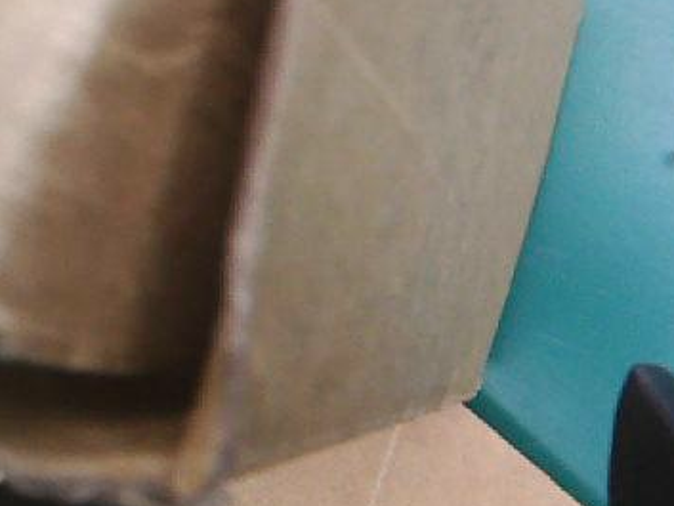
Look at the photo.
At what distance from the camera does the surface at 598,493 appear?
Depth: 0.237 meters.

Which object has the greater depth, the surface at 611,189 or the surface at 642,421?
My answer is the surface at 611,189.

Can you tell how far the surface at 440,417 is from the camera?
Looks like 0.247 meters.

how far between the surface at 569,174 and the surface at 642,421
Around 0.136 meters.

Q: distance between the surface at 611,189 and the surface at 598,281?
I'd say 0.023 meters.

